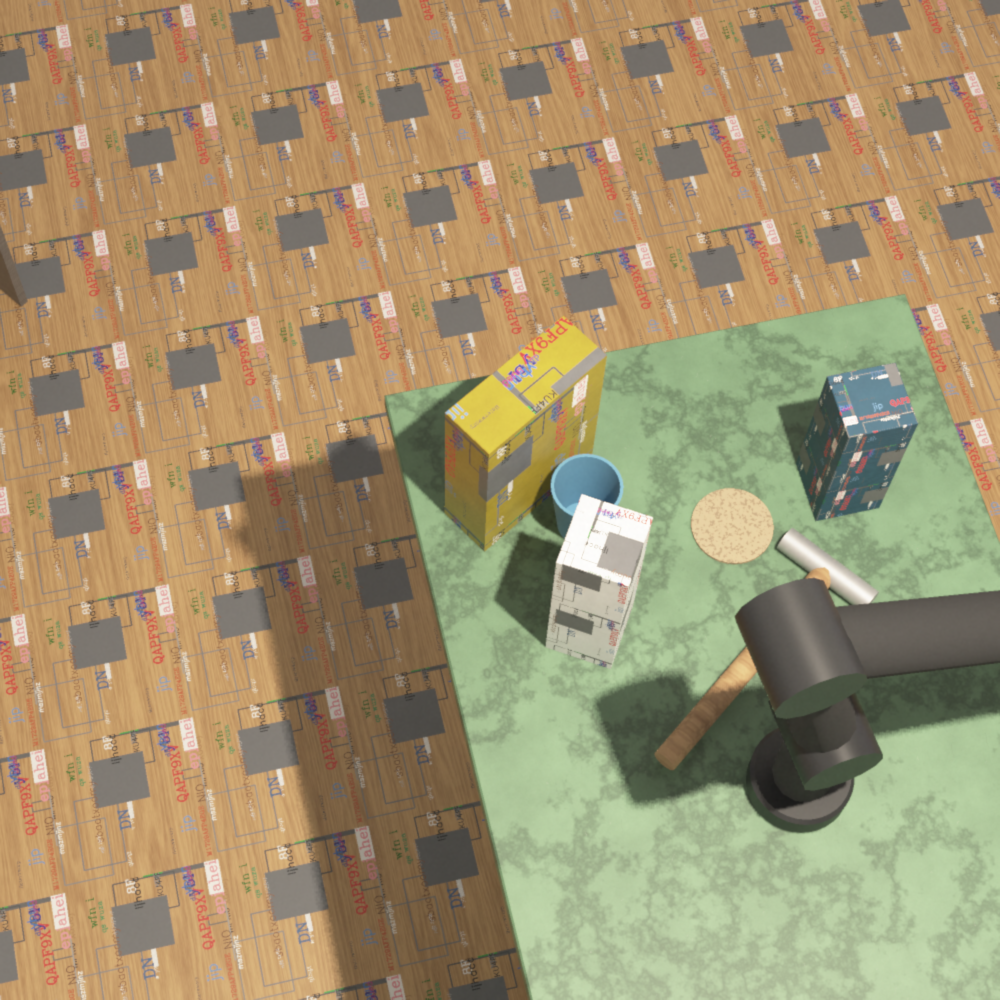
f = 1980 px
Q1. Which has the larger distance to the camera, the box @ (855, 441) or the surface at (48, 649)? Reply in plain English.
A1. The surface at (48, 649) is more distant.

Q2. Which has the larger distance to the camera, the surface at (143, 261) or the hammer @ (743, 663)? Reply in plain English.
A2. The surface at (143, 261) is more distant.

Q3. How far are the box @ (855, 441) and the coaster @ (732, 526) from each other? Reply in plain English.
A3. roughly 20 centimeters

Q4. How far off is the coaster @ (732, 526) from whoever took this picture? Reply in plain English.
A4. About 207 centimeters.

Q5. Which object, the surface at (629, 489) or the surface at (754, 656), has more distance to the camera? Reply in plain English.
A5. The surface at (629, 489), by depth.

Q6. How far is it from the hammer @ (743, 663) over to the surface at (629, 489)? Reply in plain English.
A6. About 23 centimeters.

